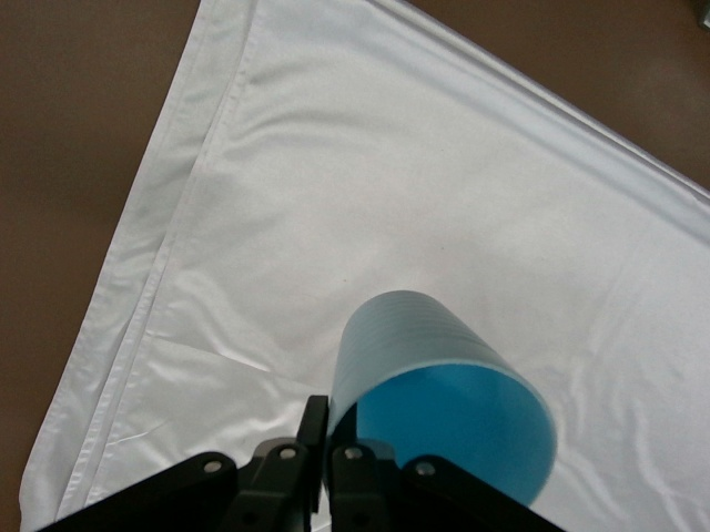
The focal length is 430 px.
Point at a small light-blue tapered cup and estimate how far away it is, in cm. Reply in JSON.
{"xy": [433, 390], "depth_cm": 22.0}
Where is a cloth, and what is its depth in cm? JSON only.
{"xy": [344, 155], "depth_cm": 39.3}
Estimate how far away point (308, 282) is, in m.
0.424
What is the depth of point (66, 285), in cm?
40.0
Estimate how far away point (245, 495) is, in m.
0.093
